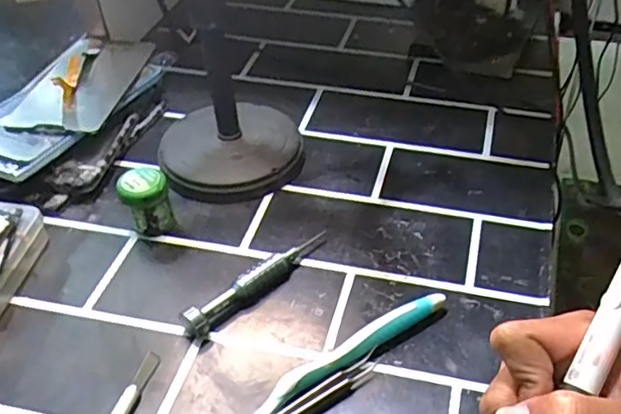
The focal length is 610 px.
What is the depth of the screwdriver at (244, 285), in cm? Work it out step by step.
Edges: (185, 331), (325, 233)
True size across the line of sight ≈ 10.6 cm
Apparent size = sqrt((325 - 185)^2 + (331 - 233)^2) = 171 px
Depth = focal length * true size / apparent size = 610 * 10.6 / 171 = 37.8 cm
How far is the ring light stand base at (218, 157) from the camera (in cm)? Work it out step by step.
Edges: (157, 152), (304, 152)
True size across the line of sight ≈ 11.0 cm
Apparent size = 304 - 157 = 147 px
Depth = focal length * true size / apparent size = 610 * 11.0 / 147 = 45.6 cm
